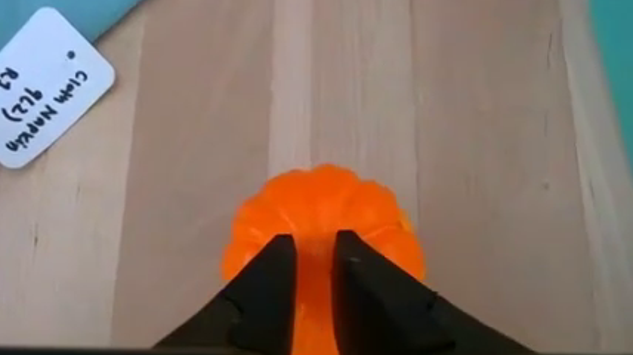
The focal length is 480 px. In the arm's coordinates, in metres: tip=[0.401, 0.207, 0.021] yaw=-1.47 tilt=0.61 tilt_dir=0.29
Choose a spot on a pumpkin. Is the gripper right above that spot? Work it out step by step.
Pumpkin: pixel (314, 203)
Going straight down, the gripper lands at: (320, 264)
Offset right in the image ≈ 0.000 m
Offset up in the image ≈ 0.013 m
Image right, in the arm's axes = (cos(yaw), sin(yaw)) = (cos(-1.47), sin(-1.47)) = (0.101, -0.995)
Image up, in the arm's axes = (-sin(yaw), cos(yaw)) = (0.995, 0.101)
Move = offset right × image right + offset up × image up = 0.000 × (0.101, -0.995) + 0.013 × (0.995, 0.101) = (0.013, 0.001) m
Goal = tip + move = (0.401, 0.207) + (0.013, 0.001) = (0.414, 0.208) m
Distance to move = √(0.013² + 0.001²) = 0.013 m
Lined up (within 0.02 m)? 0.013 < 0.02, so yes
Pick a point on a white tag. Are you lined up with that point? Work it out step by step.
White tag: pixel (18, 102)
Going straight down, the gripper lands at: (320, 264)
Offset right in the image ≈ -0.100 m
Offset up in the image ≈ 0.054 m
Image right, in the arm's axes = (cos(yaw), sin(yaw)) = (cos(-1.47), sin(-1.47)) = (0.101, -0.995)
Image up, in the arm's axes = (-sin(yaw), cos(yaw)) = (0.995, 0.101)
Move = offset right × image right + offset up × image up = -0.100 × (0.101, -0.995) + 0.054 × (0.995, 0.101) = (0.044, 0.105) m
Goal = tip + move = (0.401, 0.207) + (0.044, 0.105) = (0.445, 0.312) m
Distance to move = √(0.044² + 0.105²) = 0.114 m
Lined up (within 0.02 m)? 0.114 ≥ 0.02, so no
